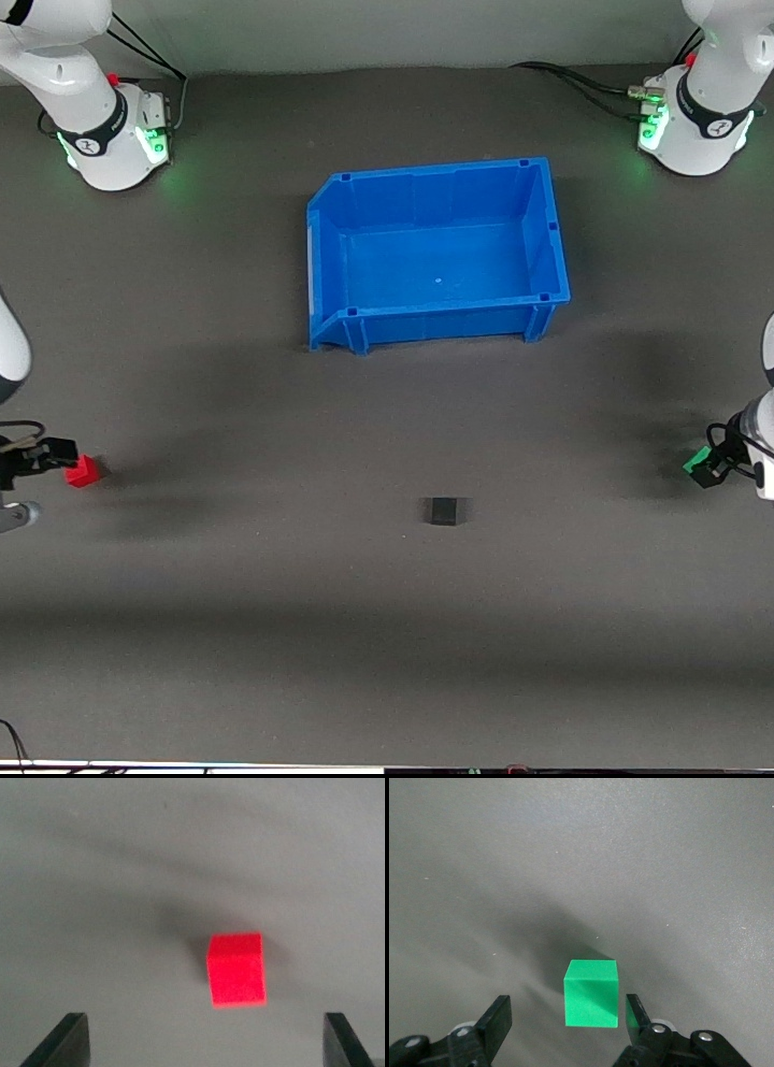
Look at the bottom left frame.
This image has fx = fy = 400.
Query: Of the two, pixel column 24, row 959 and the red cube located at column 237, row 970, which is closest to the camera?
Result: red cube located at column 237, row 970
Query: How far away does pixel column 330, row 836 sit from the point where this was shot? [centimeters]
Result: 24.8
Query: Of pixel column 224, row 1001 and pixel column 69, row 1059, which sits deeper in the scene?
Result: pixel column 224, row 1001
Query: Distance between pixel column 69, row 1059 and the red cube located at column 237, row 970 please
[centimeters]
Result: 13.3
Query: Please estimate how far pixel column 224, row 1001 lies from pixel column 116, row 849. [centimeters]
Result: 12.3
